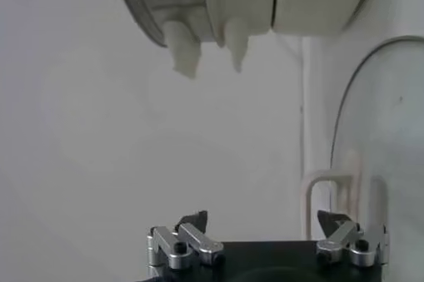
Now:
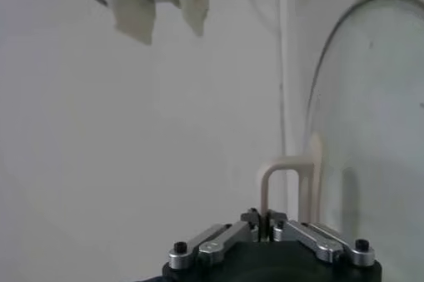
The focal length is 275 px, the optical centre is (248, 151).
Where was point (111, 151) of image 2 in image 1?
[140, 165]
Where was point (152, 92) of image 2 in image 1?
[181, 111]
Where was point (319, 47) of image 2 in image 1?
[346, 82]
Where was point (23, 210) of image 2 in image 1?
[56, 217]
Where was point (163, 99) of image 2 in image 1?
[191, 117]
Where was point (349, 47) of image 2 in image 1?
[377, 89]
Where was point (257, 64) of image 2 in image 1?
[280, 87]
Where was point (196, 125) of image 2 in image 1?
[220, 142]
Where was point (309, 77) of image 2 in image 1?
[334, 106]
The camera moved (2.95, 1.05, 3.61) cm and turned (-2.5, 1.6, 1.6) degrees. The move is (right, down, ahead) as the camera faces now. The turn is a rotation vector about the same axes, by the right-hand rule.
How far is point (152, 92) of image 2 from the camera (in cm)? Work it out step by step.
Same point in image 1: (181, 111)
Lens distortion: small
Without the rotation = (181, 111) rotated by (2.5, -1.6, -1.6) degrees = (171, 100)
Disparity in x = 171 - 152 = 19 px
Pixels from centre = 171 - 248 = -77 px
Depth = (focal length · move right - pixels from centre · move ahead) / disparity = (275 · 2.95 - (-77) · 3.61) / 19 = (811.25 - (-277.97)) / 19 = 1089.22 / 19 = 57.3 cm
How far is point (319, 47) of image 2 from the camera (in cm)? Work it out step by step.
Same point in image 1: (346, 82)
Lens distortion: small
Without the rotation = (346, 82) rotated by (2.5, -1.6, -1.6) degrees = (336, 67)
Disparity in y = 67 - 47 = 20 px
Pixels from centre = 67 - 151 = -84 px
Depth = (focal length · move down - pixels from centre · move ahead) / disparity = (275 · 1.05 - (-84) · 3.61) / 20 = (288.75 - (-303.24)) / 20 = 591.99 / 20 = 29.6 cm
